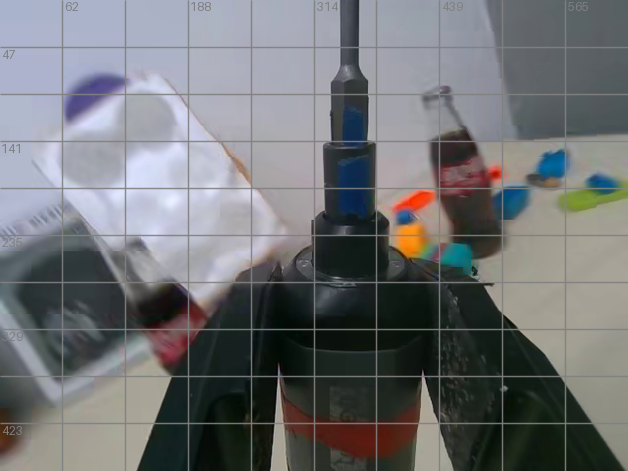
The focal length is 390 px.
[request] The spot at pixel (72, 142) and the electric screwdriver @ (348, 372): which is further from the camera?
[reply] the spot at pixel (72, 142)
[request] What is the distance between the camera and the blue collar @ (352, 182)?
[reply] around 3.1 inches
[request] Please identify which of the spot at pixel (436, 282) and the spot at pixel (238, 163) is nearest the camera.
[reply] the spot at pixel (436, 282)
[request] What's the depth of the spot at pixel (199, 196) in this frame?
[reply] around 18.6 inches
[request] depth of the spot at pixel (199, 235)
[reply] around 18.2 inches
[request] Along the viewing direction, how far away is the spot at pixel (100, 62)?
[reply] around 19.7 inches
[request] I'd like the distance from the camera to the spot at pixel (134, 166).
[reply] around 18.7 inches
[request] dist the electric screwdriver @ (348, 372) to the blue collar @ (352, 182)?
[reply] around 1.5 inches
